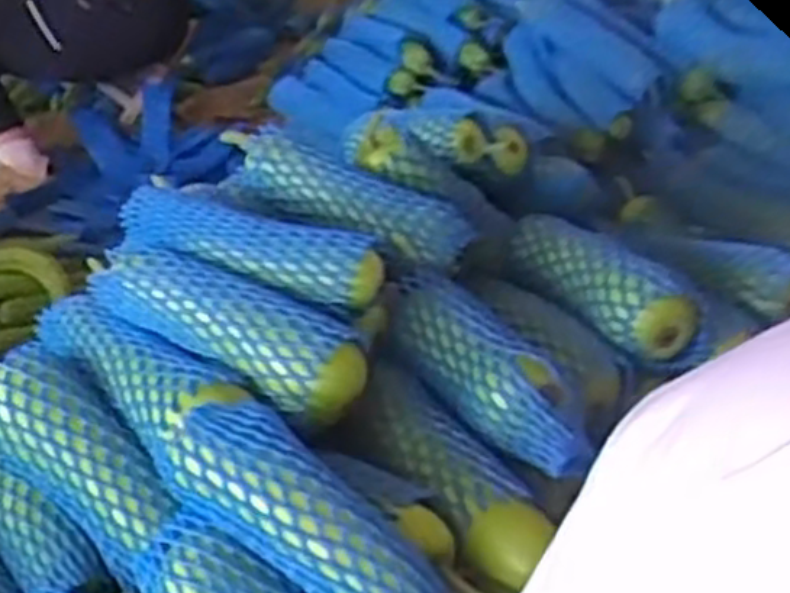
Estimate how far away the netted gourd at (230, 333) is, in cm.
83.5
